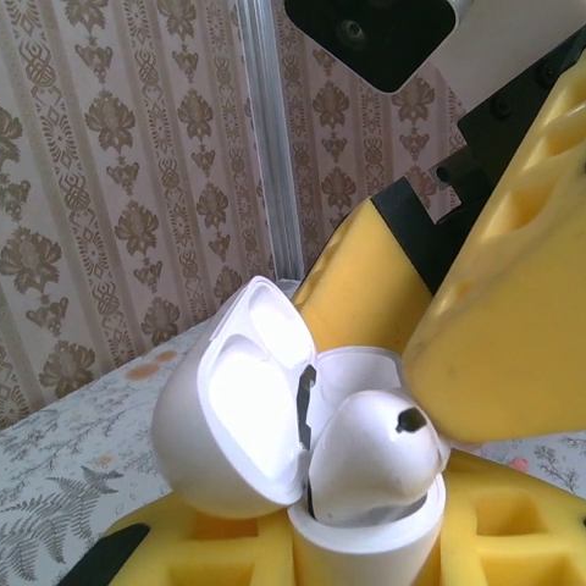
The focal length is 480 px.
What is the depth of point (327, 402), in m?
0.087
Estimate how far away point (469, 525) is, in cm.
6.1
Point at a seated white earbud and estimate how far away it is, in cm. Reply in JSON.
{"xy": [379, 457], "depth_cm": 5.3}
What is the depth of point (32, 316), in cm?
52.3
